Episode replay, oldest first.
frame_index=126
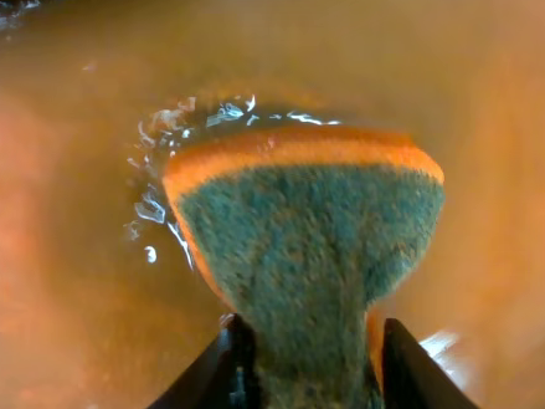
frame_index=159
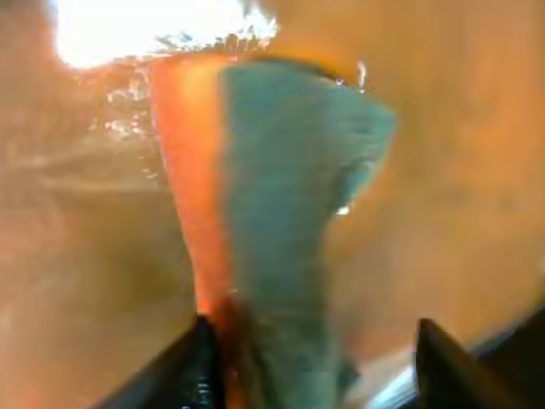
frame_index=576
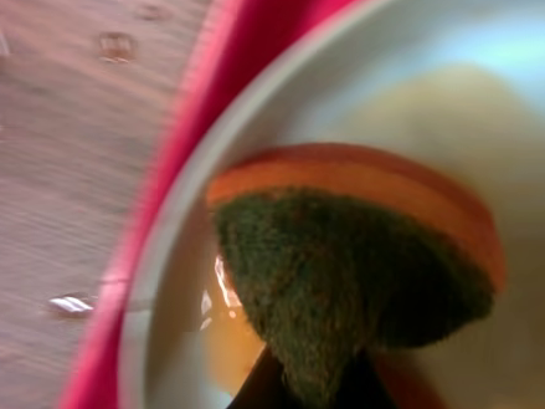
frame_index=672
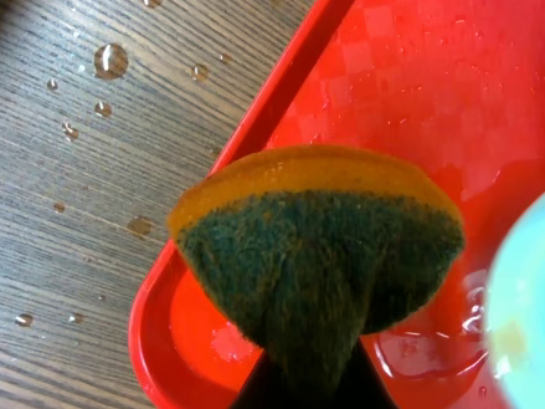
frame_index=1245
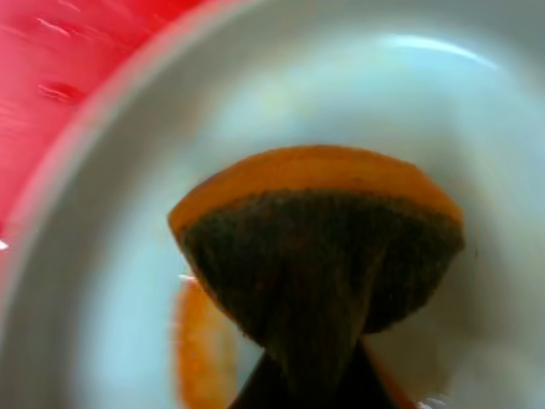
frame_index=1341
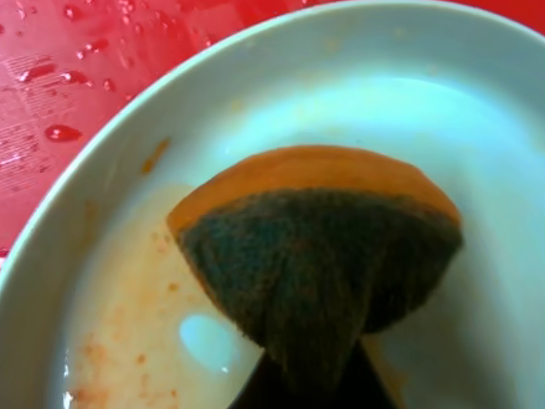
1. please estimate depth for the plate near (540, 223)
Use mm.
The depth of the plate near (540, 223) is 114 mm.
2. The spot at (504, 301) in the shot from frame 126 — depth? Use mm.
Measured from the camera, the spot at (504, 301) in the shot from frame 126 is 117 mm away.
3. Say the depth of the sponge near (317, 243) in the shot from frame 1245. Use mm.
From the lens, the sponge near (317, 243) in the shot from frame 1245 is about 73 mm away.
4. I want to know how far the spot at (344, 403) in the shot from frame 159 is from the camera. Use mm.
The estimated depth of the spot at (344, 403) in the shot from frame 159 from the camera is 145 mm.
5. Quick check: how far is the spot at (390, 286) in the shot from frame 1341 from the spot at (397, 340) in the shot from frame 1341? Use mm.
Measured point to point, the spot at (390, 286) in the shot from frame 1341 and the spot at (397, 340) in the shot from frame 1341 are 35 mm apart.
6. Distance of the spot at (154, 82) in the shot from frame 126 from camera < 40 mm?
No
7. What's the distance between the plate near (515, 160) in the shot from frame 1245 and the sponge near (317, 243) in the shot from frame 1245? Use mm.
The 3D distance between the plate near (515, 160) in the shot from frame 1245 and the sponge near (317, 243) in the shot from frame 1245 comes to 73 mm.
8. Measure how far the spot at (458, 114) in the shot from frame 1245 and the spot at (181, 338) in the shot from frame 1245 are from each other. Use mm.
Between the spot at (458, 114) in the shot from frame 1245 and the spot at (181, 338) in the shot from frame 1245, the distance is 89 mm.
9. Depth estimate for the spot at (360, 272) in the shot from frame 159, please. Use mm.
From the look of it, the spot at (360, 272) in the shot from frame 159 is 132 mm from the camera.
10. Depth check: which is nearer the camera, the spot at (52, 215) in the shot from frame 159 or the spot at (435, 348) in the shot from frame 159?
When the spot at (52, 215) in the shot from frame 159 and the spot at (435, 348) in the shot from frame 159 are compared by distance to the camera, the closer is the spot at (435, 348) in the shot from frame 159.
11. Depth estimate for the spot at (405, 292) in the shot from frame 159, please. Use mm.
The distance from the camera to the spot at (405, 292) in the shot from frame 159 is 139 mm.
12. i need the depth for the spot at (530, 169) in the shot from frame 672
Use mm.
The distance between the camera and the spot at (530, 169) in the shot from frame 672 comes out to 186 mm.
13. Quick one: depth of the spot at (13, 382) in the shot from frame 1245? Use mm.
The z-distance from the camera to the spot at (13, 382) in the shot from frame 1245 is 88 mm.
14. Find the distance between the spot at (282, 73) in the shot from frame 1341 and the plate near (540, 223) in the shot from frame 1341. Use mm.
Measured in 3D, the distance from the spot at (282, 73) in the shot from frame 1341 to the plate near (540, 223) in the shot from frame 1341 is 89 mm.
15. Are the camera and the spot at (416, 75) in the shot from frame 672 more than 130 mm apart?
Yes
